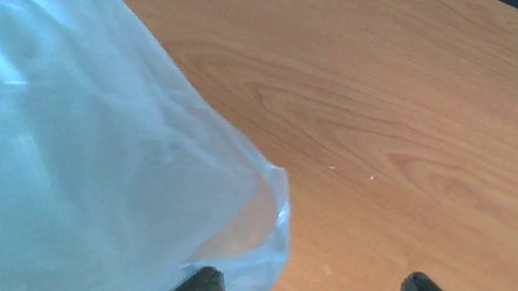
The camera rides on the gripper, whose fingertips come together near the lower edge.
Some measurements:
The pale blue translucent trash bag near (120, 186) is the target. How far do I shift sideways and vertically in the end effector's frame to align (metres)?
left 0.138; down 0.081
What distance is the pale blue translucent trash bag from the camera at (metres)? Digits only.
0.283
